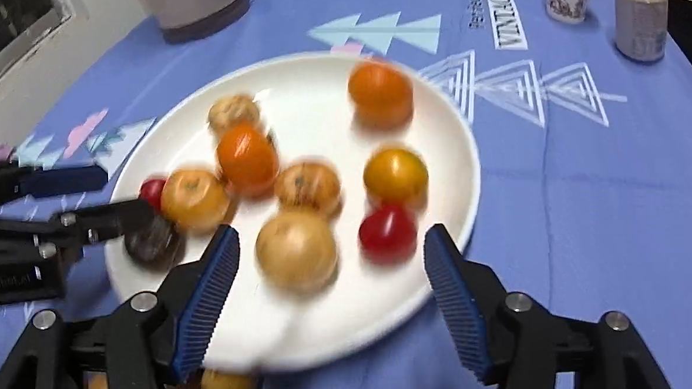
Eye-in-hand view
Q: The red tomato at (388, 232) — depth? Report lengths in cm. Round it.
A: approx. 18 cm
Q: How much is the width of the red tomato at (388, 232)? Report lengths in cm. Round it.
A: approx. 3 cm
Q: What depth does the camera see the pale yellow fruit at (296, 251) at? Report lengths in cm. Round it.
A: approx. 17 cm
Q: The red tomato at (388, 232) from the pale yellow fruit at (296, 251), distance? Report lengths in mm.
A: approx. 47 mm
